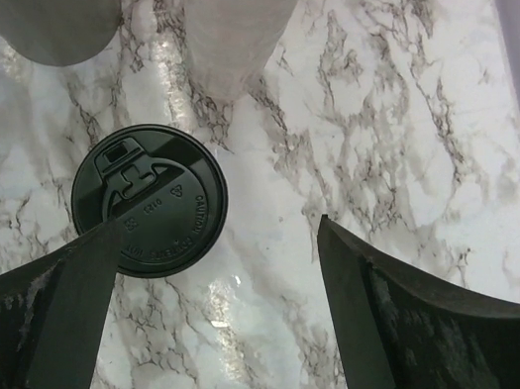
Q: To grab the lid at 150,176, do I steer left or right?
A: Left.
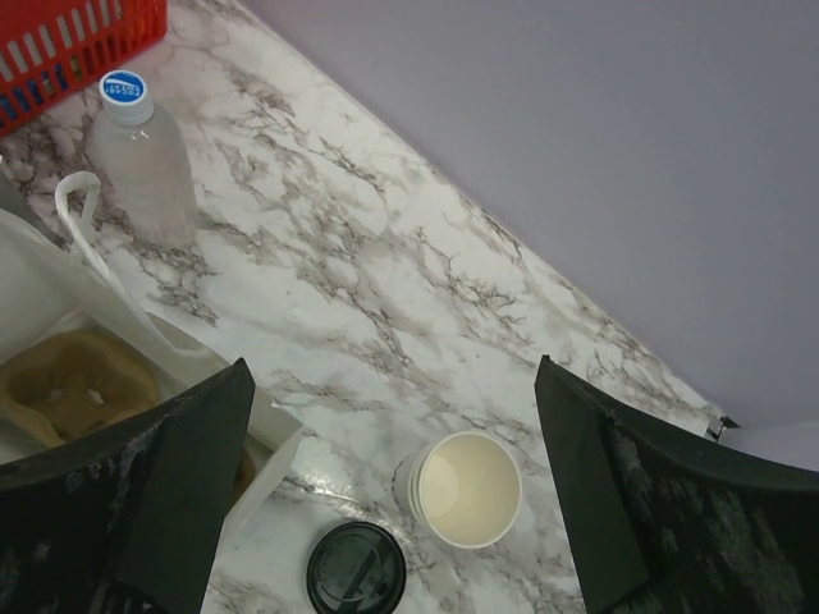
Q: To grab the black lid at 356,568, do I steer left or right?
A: Left.
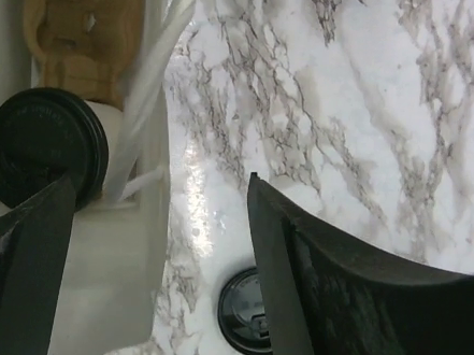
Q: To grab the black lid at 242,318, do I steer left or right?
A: Right.
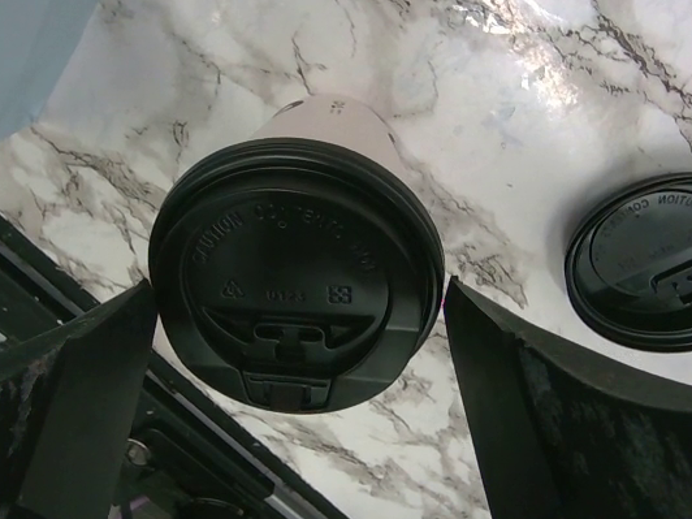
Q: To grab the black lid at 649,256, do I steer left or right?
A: Right.
